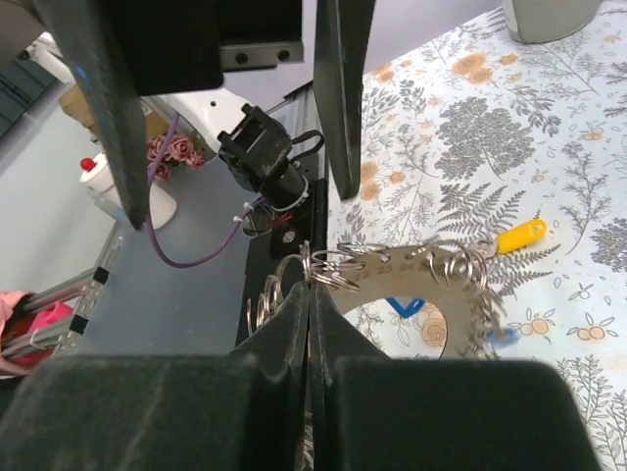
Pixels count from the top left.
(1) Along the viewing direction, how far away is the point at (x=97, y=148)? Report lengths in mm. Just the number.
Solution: 2666
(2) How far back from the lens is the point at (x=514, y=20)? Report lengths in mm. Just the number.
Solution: 484
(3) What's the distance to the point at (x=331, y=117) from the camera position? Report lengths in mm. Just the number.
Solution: 149
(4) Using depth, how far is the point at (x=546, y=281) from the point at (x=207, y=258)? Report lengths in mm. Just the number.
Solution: 436
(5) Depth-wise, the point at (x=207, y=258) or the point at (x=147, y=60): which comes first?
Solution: point at (x=147, y=60)
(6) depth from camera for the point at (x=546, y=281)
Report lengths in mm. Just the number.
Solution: 320
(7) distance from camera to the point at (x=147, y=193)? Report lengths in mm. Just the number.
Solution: 138
